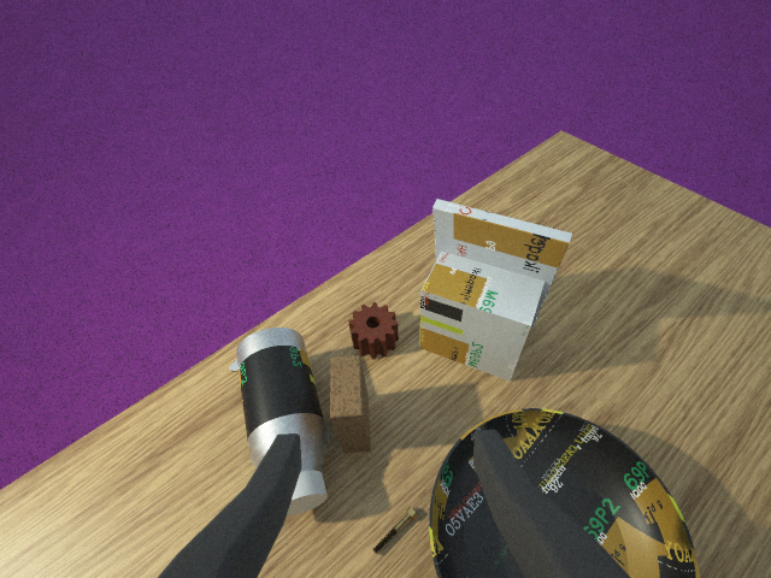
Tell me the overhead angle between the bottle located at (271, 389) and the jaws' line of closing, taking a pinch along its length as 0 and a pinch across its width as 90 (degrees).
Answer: Approx. 73 degrees
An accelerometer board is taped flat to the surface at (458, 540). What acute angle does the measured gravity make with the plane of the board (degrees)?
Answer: Approx. 59 degrees
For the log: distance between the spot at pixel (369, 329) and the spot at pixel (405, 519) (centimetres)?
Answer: Approx. 12.4 cm
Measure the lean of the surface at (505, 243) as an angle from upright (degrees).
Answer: Approx. 12 degrees
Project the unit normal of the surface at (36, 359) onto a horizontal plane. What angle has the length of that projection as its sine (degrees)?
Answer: Approx. 0 degrees
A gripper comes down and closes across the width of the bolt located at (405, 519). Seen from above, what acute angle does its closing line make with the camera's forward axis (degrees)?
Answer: Approx. 42 degrees
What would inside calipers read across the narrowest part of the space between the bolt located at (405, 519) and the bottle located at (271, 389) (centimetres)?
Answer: Approx. 3.7 cm
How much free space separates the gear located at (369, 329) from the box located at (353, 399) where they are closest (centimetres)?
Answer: Approx. 3.1 cm
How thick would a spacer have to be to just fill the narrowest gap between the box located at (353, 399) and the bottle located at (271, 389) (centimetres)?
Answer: Approx. 0.7 cm
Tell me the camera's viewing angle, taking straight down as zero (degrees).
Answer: Approx. 39 degrees
